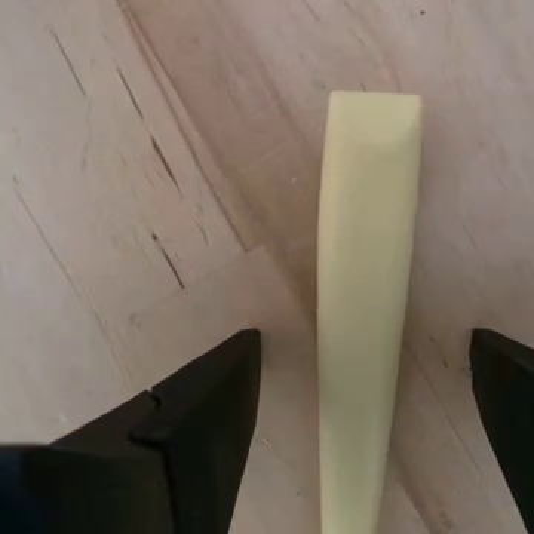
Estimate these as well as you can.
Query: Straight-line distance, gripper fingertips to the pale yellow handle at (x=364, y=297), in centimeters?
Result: Distance is 1.8 centimeters.
